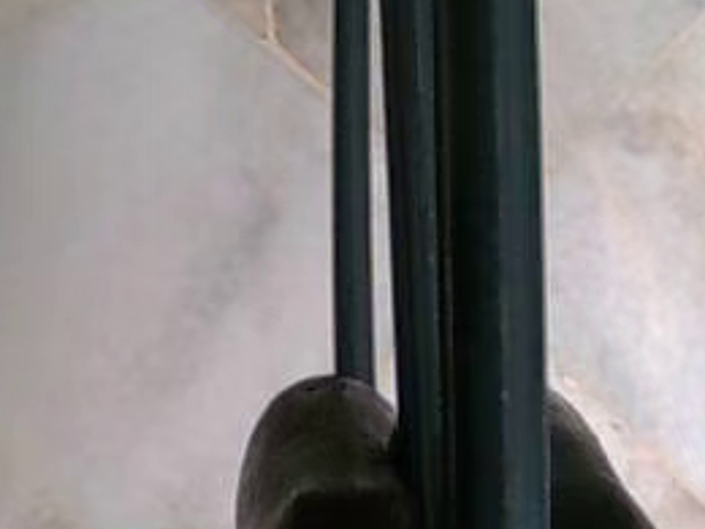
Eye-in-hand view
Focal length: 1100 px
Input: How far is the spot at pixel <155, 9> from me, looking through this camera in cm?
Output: 64.7 centimeters.
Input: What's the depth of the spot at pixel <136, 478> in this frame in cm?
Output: 60.0 centimeters.
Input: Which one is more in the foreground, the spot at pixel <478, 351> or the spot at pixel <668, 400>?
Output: The spot at pixel <478, 351>.
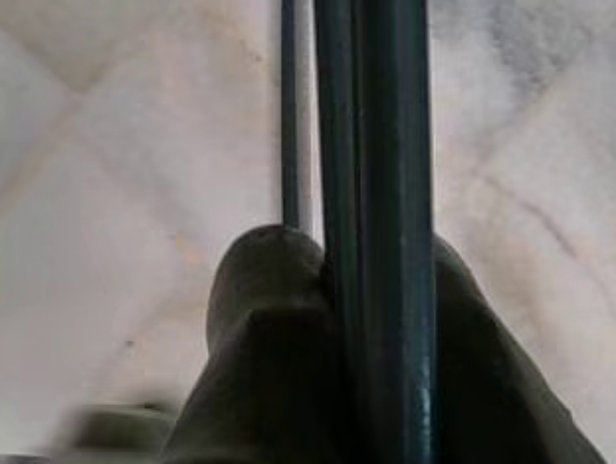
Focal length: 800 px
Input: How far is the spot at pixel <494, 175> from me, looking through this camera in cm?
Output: 66.5 centimeters.
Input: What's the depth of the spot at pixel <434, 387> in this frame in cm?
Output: 6.2 centimeters.
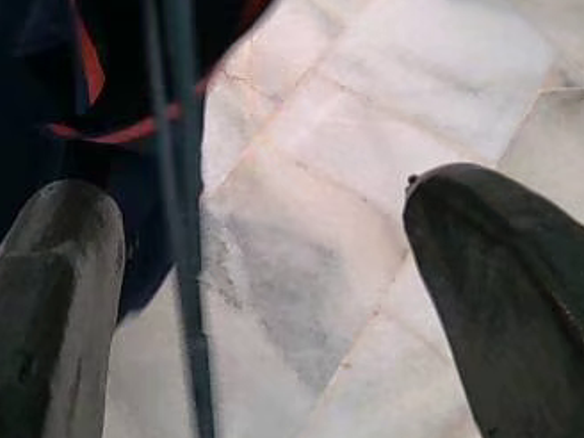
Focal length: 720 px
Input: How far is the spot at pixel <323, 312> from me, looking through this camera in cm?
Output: 88.3 centimeters.
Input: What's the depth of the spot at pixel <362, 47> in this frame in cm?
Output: 105.8 centimeters.
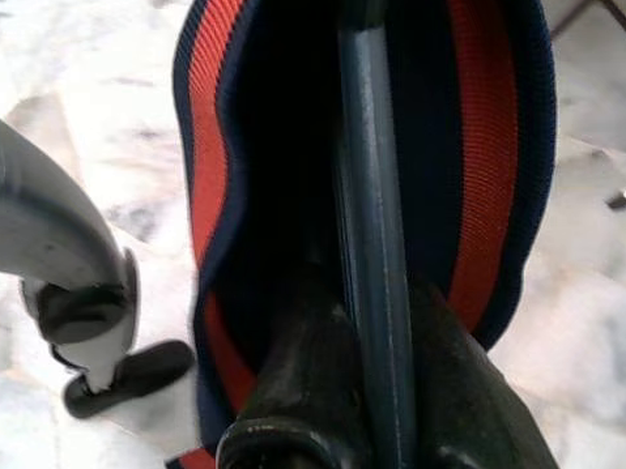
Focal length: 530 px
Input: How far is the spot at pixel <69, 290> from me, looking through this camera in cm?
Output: 41.3 centimeters.
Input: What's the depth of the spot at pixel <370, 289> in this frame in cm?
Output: 6.6 centimeters.
